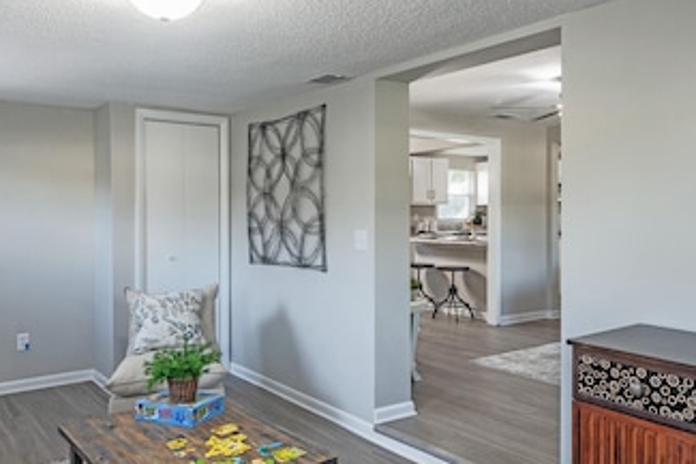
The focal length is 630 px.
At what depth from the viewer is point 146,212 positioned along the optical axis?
5011 millimetres

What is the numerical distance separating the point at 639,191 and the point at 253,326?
339 centimetres

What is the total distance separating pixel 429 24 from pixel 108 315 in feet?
11.2

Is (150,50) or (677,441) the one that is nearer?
(677,441)

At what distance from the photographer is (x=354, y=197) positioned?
403 cm

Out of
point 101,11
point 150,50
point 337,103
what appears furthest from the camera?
point 337,103

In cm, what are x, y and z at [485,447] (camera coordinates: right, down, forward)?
(77, 121, 347)

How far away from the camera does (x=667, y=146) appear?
7.83 ft

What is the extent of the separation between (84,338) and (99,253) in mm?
714

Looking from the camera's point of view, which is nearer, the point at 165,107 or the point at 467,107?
the point at 165,107

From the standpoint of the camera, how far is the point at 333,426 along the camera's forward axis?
408cm

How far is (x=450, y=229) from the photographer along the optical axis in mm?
9717

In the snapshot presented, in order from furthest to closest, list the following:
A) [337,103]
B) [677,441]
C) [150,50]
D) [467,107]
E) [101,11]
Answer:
[467,107] > [337,103] > [150,50] > [101,11] > [677,441]

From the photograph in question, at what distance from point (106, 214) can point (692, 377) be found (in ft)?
14.3

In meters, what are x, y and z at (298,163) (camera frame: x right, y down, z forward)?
(-0.35, -0.49, 4.55)

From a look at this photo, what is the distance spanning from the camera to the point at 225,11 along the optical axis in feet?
9.03

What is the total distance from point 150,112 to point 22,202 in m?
1.20

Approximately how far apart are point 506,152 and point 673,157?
4900 mm

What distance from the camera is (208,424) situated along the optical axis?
8.83 ft

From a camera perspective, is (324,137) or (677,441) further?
(324,137)

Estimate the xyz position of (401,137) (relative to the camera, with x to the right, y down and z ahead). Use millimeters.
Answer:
(343, -596, 3985)

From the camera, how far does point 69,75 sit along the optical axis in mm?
3997

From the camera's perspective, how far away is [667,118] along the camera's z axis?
2386mm
